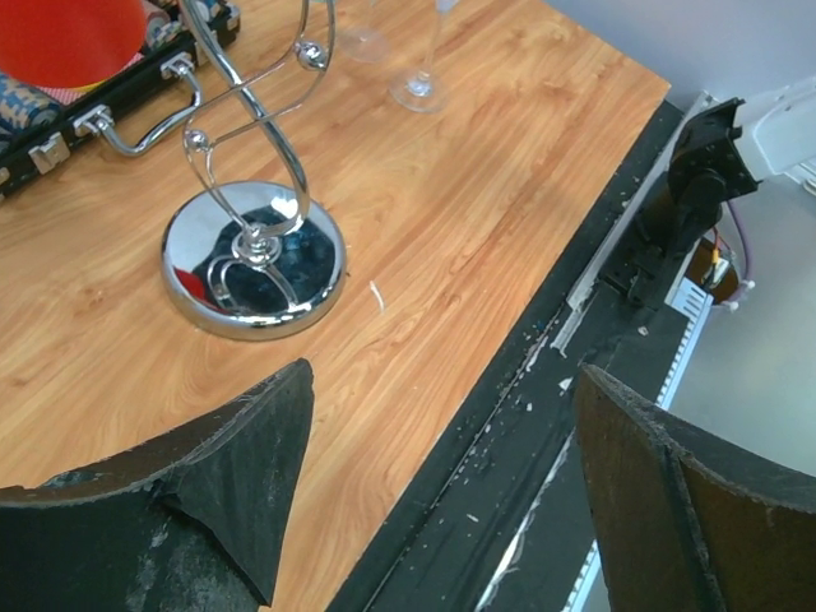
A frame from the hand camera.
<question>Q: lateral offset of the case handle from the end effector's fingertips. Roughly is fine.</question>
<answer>287 mm left.</answer>
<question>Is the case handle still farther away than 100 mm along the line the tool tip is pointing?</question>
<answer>Yes.</answer>
